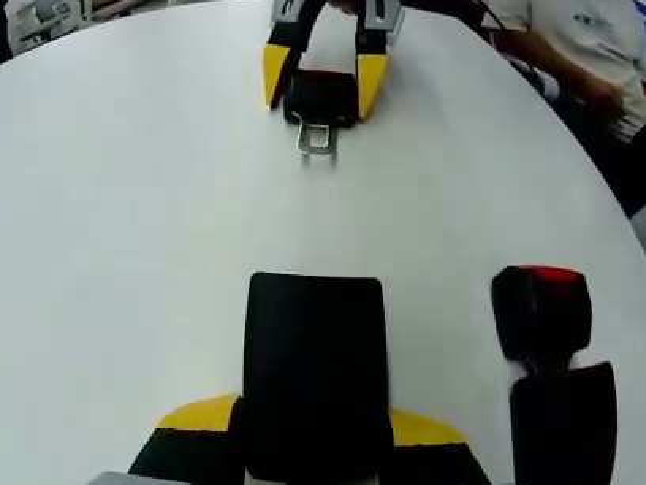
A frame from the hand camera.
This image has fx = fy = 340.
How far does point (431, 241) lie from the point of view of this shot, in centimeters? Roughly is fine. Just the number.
18
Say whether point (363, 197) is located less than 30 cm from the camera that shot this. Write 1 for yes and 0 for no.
1
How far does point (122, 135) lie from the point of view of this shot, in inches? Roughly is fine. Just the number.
8
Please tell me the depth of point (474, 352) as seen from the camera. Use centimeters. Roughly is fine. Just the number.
14
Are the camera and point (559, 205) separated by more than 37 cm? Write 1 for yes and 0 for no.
0
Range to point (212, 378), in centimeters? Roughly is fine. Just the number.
12
